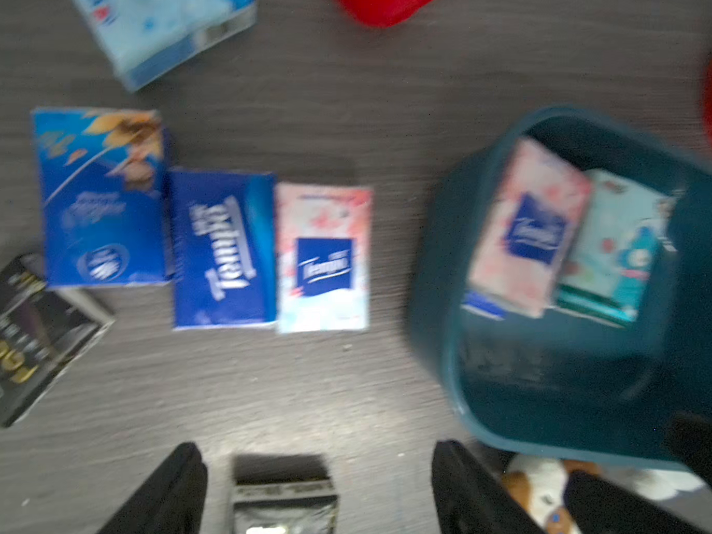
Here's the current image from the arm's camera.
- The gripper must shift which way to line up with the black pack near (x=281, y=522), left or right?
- left
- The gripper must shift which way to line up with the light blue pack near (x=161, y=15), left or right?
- left
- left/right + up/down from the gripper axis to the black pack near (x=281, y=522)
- Move 0.016m to the left and 0.120m down.
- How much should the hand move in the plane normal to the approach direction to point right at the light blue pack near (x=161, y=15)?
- You'd move 0.068m to the left and 0.112m up.
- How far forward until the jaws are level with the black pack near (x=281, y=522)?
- 0.052m along the approach axis.
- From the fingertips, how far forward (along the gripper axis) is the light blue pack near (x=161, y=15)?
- Something like 0.126m.
